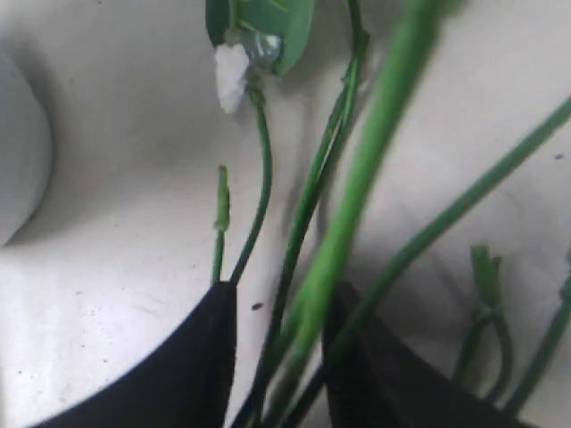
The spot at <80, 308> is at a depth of 16.1 cm.
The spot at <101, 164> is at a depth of 16.2 cm.
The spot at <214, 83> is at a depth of 15.1 cm.
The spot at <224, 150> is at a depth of 14.8 cm.
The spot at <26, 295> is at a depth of 16.9 cm.
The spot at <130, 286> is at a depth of 15.6 cm.
